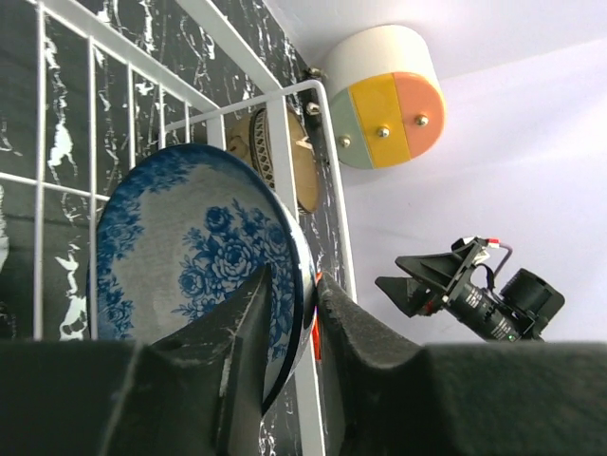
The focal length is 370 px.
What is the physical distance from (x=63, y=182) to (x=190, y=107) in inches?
6.56

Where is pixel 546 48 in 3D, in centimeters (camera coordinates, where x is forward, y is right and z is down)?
(81.9, 55.8, -40.5)

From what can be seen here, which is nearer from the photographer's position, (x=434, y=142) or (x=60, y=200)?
(x=60, y=200)

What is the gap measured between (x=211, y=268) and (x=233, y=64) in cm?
36.3

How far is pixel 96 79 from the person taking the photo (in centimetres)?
24.8

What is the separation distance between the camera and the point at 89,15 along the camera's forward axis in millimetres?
179

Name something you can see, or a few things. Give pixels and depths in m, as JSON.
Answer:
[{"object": "round cream-and-orange drawer cabinet", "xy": [384, 94], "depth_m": 0.665}, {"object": "blue-and-white bowl", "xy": [190, 247], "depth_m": 0.176}, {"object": "dish rack", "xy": [175, 119], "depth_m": 0.326}]

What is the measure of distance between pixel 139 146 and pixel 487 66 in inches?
34.72

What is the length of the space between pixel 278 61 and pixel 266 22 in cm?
6.1

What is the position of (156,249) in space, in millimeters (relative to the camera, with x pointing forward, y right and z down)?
(180, -68, 9)

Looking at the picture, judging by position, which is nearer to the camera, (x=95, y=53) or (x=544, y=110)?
(x=95, y=53)

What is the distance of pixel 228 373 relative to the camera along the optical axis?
69mm

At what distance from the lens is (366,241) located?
0.917 meters

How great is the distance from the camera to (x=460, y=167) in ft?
2.835

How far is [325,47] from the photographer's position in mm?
762

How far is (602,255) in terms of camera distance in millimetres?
739

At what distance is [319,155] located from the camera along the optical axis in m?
0.778

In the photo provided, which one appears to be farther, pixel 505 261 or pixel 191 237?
pixel 505 261
